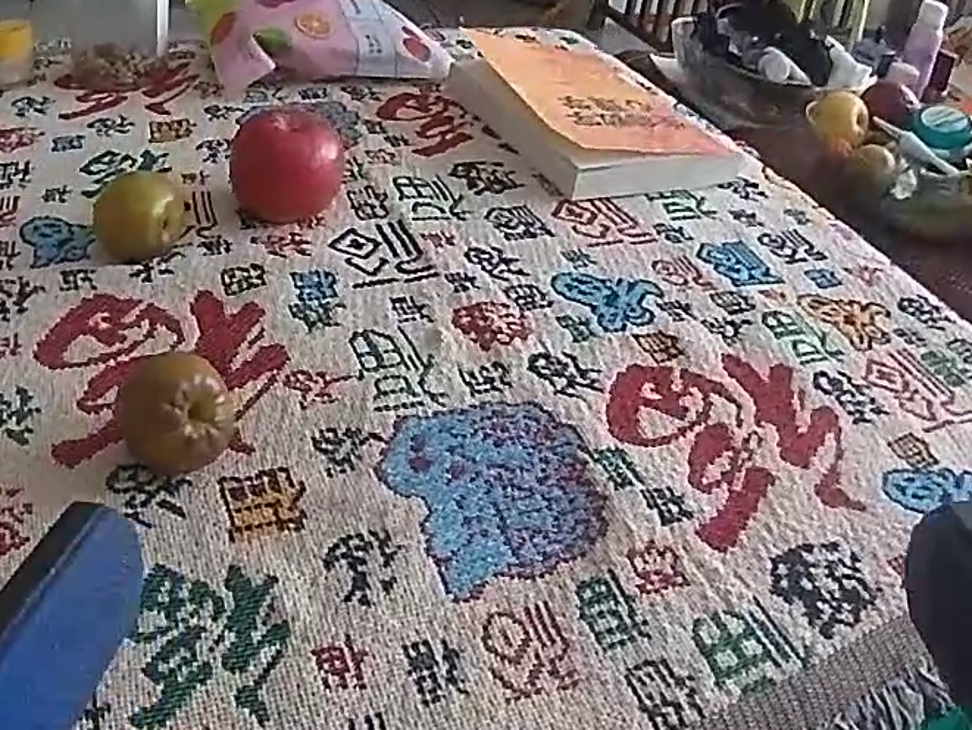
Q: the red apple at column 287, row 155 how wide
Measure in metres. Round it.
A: 0.07
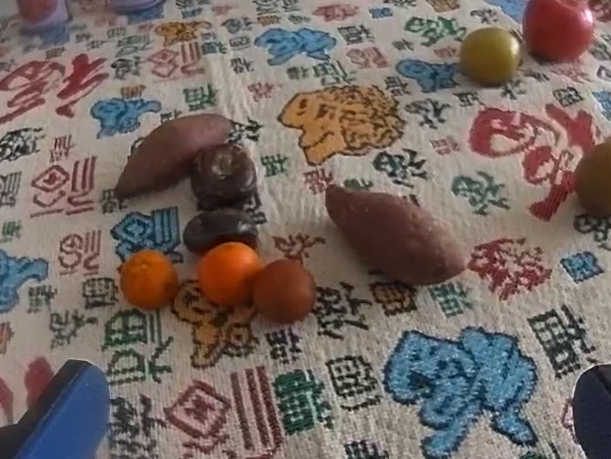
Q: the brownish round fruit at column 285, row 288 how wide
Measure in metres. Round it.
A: 0.03
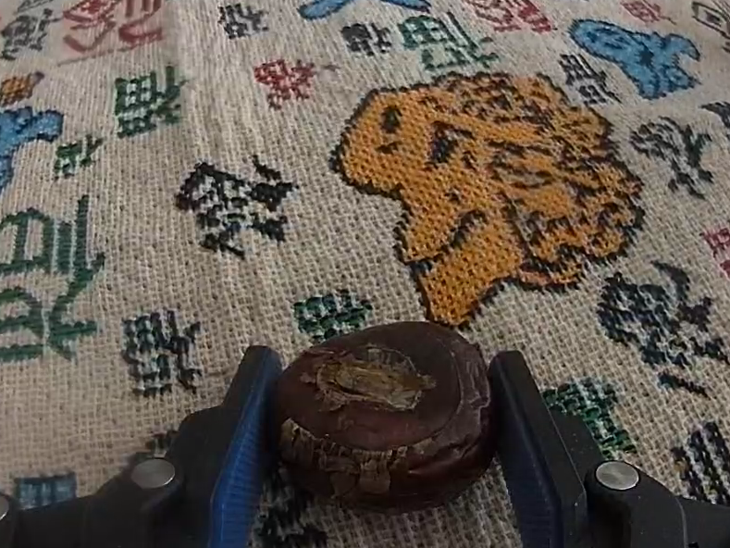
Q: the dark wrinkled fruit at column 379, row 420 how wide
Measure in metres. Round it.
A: 0.04
